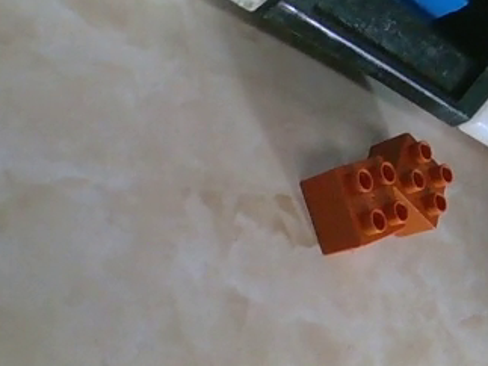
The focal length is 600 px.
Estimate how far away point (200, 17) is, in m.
0.226
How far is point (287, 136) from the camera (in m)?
0.240
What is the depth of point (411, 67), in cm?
24.0
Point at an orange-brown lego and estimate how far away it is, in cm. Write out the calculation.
Location: (361, 203)
Edge pixels: (368, 156), (395, 235)
Size in pixels = √((395 - 368)² + (235 - 156)²) = 83 px
Real size ≈ 3.3 cm
Depth = focal length × real size / size in pixels = 600 × 3.3 / 83 = 23.9 cm
